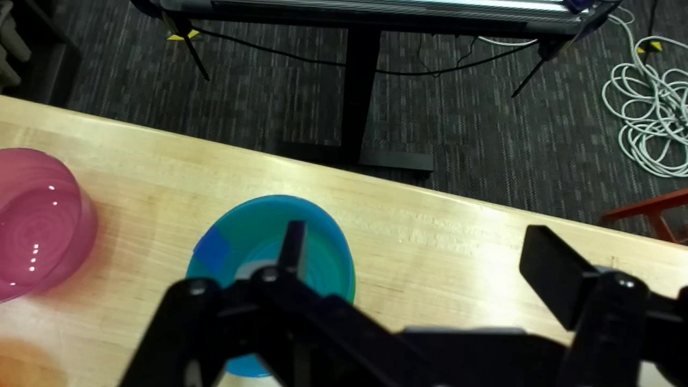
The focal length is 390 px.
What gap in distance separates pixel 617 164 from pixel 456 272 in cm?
140.7

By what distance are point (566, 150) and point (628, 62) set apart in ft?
1.64

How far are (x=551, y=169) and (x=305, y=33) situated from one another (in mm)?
1047

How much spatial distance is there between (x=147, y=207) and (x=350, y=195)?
0.583 ft

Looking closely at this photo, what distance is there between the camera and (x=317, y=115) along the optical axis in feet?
4.67

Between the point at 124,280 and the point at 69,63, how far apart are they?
1.43m

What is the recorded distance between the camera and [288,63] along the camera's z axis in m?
1.49

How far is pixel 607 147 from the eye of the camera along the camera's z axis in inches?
56.51

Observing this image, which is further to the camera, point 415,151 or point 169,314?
point 415,151

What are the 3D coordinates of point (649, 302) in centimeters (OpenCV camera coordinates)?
(8.3, 3.0, 10.7)

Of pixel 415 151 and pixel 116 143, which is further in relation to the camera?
pixel 415 151

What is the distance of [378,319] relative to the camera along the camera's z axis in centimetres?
32.0

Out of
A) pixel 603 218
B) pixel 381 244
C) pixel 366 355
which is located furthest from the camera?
pixel 603 218

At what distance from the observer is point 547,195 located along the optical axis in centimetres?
136.8

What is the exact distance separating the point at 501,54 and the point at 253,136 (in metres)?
1.00

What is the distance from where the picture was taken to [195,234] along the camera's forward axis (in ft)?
1.11

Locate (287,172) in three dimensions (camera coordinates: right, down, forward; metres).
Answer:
(-0.052, -0.019, 0.357)

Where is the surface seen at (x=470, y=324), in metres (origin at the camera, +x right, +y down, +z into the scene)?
(0.102, 0.106, 0.320)

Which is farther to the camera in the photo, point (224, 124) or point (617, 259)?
point (224, 124)

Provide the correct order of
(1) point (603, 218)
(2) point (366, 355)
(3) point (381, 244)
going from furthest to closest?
(1) point (603, 218) > (3) point (381, 244) > (2) point (366, 355)

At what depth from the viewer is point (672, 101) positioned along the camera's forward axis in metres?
1.50

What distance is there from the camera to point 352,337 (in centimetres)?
8.2

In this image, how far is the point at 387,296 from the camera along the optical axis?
32.5 cm
